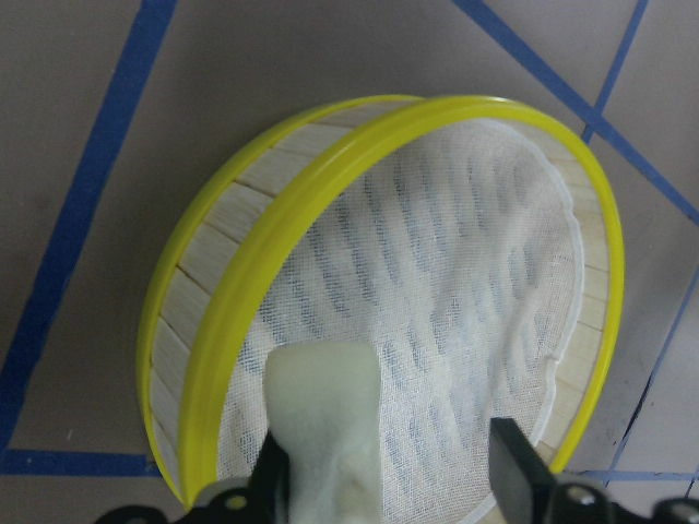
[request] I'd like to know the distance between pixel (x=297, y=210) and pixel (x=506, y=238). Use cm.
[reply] 13.9
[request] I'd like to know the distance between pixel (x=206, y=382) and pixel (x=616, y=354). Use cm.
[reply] 36.3
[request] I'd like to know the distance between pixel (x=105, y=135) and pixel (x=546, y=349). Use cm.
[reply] 24.1
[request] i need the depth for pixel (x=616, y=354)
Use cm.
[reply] 40.3
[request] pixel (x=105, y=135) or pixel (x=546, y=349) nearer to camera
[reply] pixel (x=105, y=135)
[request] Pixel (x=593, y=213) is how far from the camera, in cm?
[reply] 23.9
